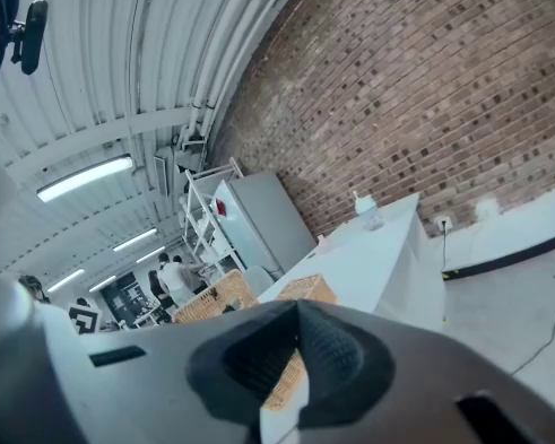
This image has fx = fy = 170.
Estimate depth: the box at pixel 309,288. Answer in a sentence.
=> The box at pixel 309,288 lies at roughly 0.42 m from the camera.
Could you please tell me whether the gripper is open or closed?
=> It appears closed
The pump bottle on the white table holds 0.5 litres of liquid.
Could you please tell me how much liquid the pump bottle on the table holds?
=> 0.5 litres
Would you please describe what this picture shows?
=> A tilted wide-angle view from a gripper shows a large room with a brick wall, a white table, wicker baskets, a shelving rack, ceiling lights and a person in the background.
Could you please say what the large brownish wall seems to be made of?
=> Brick
